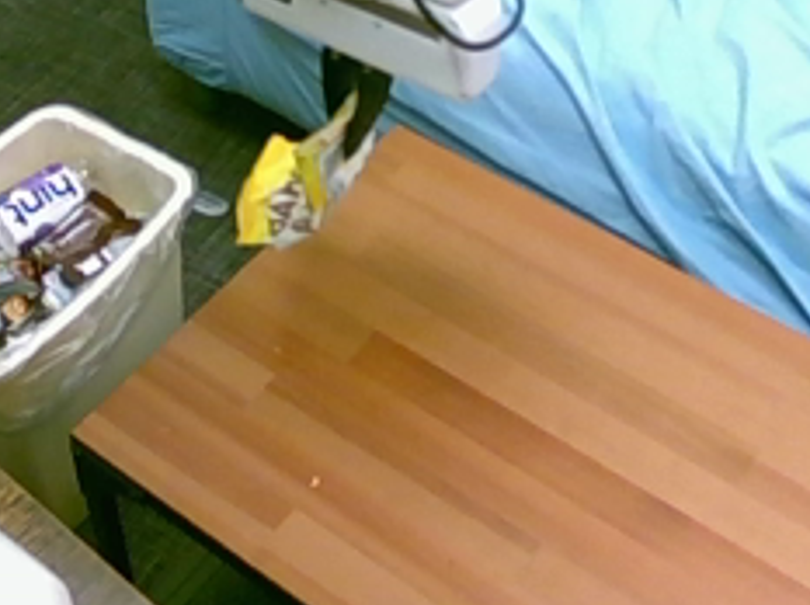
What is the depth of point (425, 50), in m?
0.890
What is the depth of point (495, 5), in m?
0.865
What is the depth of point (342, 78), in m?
0.960
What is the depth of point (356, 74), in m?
0.955
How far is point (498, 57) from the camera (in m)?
0.884
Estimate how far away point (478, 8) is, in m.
0.854
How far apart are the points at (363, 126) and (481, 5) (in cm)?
15.1
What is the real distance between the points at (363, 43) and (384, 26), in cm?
2.5
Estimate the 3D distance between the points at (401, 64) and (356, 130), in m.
0.084
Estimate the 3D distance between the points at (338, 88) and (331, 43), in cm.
3.6
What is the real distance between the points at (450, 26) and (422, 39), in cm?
2.7
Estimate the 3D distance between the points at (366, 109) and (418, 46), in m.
0.083
